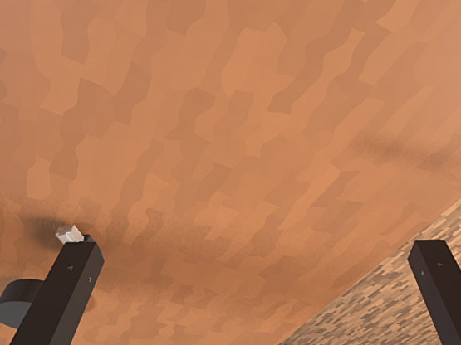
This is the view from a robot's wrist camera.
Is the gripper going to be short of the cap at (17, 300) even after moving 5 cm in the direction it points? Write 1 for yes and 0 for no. 1
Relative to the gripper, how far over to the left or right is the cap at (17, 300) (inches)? left: 7.5 in
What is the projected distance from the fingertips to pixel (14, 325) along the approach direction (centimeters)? ~8.5 cm
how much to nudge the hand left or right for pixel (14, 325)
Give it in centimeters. left: 21.0 cm
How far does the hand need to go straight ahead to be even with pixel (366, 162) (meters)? ~0.109 m
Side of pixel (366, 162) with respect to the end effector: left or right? right
